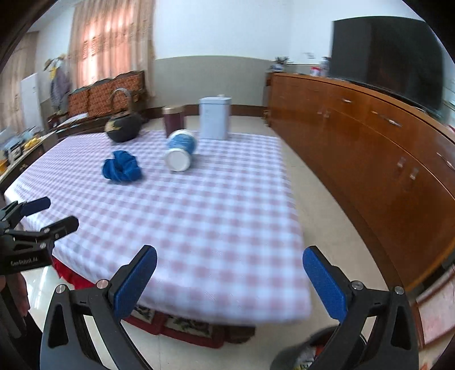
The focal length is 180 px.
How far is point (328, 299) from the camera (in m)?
0.067
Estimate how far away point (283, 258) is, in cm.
20.5
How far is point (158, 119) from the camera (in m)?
2.346
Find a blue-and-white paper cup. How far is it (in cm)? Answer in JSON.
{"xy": [182, 140], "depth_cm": 34.6}
